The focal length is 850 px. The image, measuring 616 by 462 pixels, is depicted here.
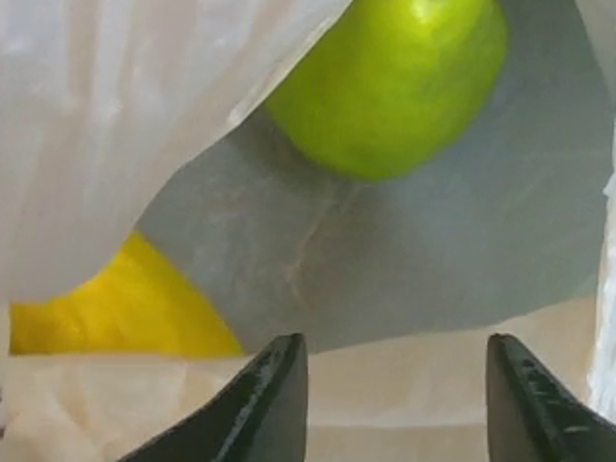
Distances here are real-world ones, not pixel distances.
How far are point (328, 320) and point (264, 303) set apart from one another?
20 millimetres

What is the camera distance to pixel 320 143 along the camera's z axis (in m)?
0.231

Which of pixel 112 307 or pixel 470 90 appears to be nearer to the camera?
pixel 112 307

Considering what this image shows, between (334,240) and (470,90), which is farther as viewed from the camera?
(334,240)

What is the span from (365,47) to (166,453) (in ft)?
0.414

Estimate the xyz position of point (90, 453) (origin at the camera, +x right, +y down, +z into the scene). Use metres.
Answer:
(-0.044, 0.046, 0.180)

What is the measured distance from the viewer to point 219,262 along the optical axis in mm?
254

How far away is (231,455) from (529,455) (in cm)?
3.4

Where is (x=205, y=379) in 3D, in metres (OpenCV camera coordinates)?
(-0.022, 0.032, 0.187)

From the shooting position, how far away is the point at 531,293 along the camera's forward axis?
266 mm

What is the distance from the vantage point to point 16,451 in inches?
6.79

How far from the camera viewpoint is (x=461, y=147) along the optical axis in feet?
0.881

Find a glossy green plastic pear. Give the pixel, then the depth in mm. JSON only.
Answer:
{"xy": [398, 75], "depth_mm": 201}

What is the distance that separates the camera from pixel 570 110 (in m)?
0.273

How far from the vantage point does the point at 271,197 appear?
0.857 ft

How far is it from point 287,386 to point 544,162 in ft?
0.567

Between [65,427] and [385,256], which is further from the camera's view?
[385,256]

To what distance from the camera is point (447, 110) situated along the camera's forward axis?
223mm
